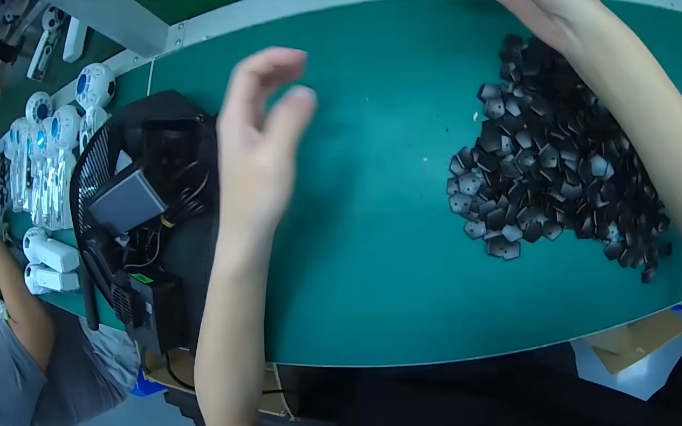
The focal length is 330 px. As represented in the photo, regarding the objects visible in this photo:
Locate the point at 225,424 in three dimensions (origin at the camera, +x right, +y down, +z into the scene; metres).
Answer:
(-0.123, 0.204, 0.260)

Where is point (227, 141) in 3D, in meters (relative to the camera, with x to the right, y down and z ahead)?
(-0.072, -0.042, 0.195)

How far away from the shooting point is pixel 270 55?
19.0 cm

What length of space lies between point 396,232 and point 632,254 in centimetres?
22.8

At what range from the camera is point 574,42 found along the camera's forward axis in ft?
0.497

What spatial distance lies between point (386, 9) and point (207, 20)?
0.217m

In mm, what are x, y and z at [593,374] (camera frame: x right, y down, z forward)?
(596, 441, 583)

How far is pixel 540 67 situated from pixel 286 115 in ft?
0.712

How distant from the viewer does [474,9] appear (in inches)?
9.92

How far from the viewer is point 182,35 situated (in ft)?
1.089

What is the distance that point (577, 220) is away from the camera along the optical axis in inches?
9.05

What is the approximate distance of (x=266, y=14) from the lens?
0.305 meters

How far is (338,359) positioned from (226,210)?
177 mm

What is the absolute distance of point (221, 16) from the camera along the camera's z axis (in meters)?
0.321

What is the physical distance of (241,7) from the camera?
0.317 m

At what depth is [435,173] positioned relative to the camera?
0.265 meters
